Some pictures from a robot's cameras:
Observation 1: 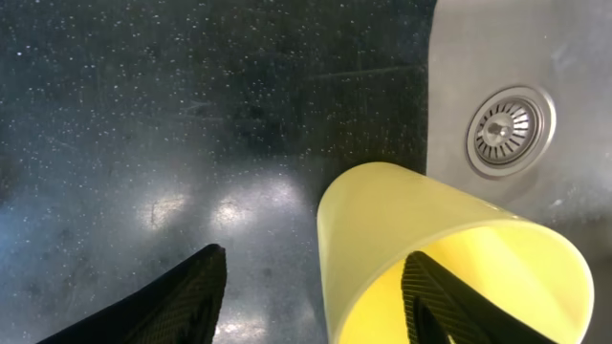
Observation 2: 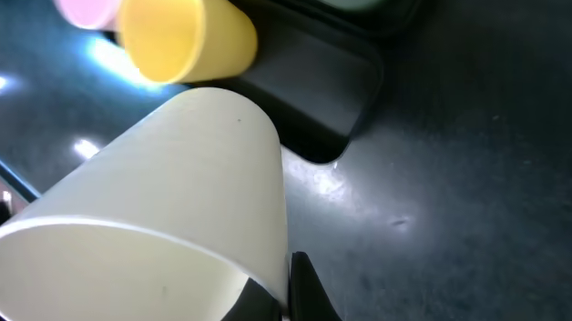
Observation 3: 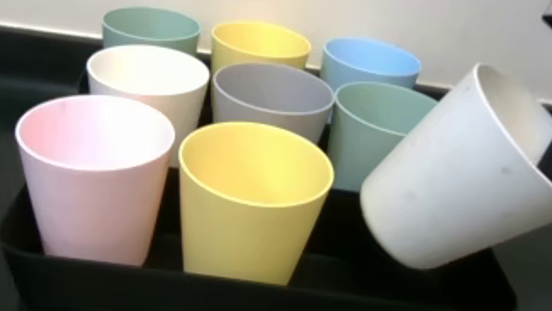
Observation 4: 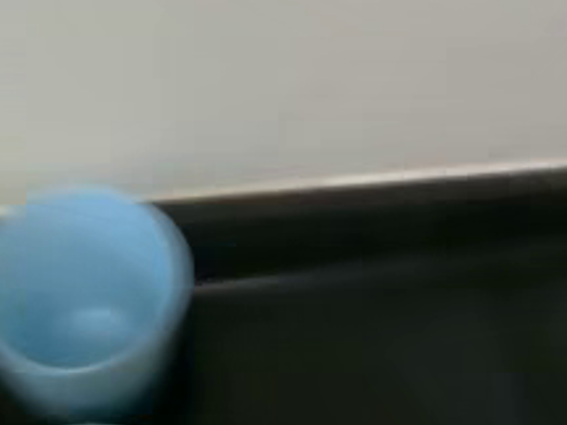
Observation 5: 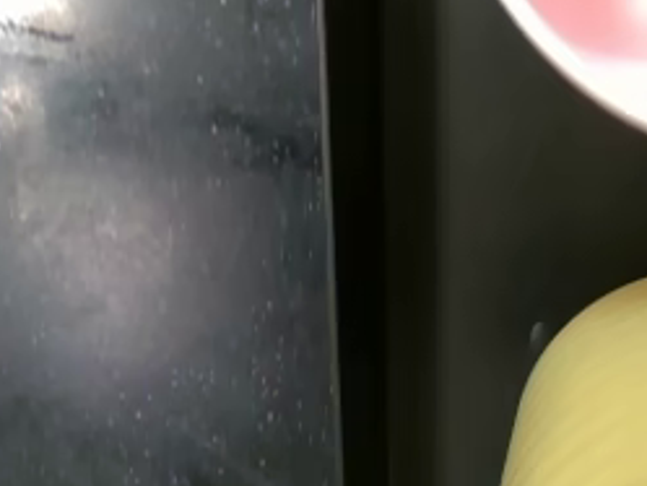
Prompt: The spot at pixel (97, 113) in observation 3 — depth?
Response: Around 30.0 cm.

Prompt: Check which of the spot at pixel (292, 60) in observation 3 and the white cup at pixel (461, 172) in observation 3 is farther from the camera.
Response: The spot at pixel (292, 60) in observation 3.

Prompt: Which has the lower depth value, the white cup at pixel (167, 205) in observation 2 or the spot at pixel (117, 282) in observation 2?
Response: The white cup at pixel (167, 205) in observation 2.

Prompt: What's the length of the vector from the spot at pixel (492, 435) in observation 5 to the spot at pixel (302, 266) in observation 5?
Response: Around 5.7 cm.

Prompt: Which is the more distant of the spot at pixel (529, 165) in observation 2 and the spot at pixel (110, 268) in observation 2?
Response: The spot at pixel (529, 165) in observation 2.

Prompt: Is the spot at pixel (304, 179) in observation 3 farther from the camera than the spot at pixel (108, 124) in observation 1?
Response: Yes.

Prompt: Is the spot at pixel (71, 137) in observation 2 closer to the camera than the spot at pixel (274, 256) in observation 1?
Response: No.

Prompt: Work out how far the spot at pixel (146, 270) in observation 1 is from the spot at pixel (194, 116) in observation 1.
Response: Around 8.4 cm.

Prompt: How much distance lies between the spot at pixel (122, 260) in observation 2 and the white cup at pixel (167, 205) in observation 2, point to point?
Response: Around 6.1 cm.

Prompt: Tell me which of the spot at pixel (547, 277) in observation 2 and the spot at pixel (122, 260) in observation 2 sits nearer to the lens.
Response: The spot at pixel (122, 260) in observation 2.

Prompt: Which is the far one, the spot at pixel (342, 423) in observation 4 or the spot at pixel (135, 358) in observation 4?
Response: The spot at pixel (342, 423) in observation 4.

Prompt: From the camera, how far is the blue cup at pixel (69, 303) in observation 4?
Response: Around 34.4 cm.

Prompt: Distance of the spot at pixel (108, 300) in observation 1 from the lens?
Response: Around 15.9 cm.

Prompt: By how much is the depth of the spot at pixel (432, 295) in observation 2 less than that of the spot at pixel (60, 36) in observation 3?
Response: 24.4 cm.

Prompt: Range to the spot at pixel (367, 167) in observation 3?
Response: Around 36.7 cm.

